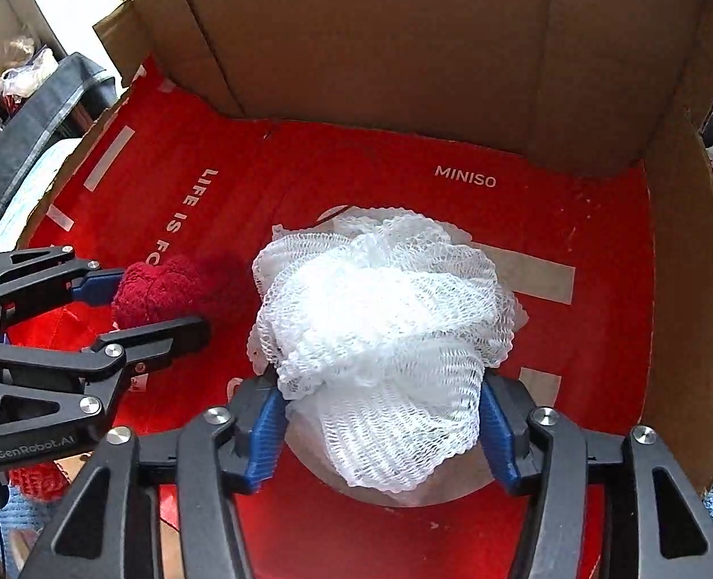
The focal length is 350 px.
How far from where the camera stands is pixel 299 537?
0.117 m

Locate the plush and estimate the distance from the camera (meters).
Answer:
[165,288], 0.145 meters

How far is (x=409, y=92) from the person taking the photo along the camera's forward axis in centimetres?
16.0

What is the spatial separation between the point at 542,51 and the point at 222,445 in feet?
0.573

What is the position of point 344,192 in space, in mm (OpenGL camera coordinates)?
(-6, 51, -181)

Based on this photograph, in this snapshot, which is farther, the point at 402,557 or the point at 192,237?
the point at 192,237

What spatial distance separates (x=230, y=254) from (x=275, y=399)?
10.9cm

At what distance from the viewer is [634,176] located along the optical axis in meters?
0.129

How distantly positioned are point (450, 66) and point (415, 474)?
163mm

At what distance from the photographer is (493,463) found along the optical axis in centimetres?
7.9

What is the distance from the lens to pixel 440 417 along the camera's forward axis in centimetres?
9.1

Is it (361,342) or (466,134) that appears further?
(466,134)

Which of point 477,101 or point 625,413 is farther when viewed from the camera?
point 477,101

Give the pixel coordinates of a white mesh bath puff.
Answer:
(382, 327)

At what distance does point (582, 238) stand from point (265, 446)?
0.513 ft

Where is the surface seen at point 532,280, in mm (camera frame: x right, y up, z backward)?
(77, 3, -142)

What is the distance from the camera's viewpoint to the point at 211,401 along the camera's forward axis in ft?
0.498

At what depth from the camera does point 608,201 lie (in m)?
0.141

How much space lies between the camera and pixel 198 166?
0.216m

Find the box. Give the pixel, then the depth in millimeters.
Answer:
[439,37], 122 millimeters
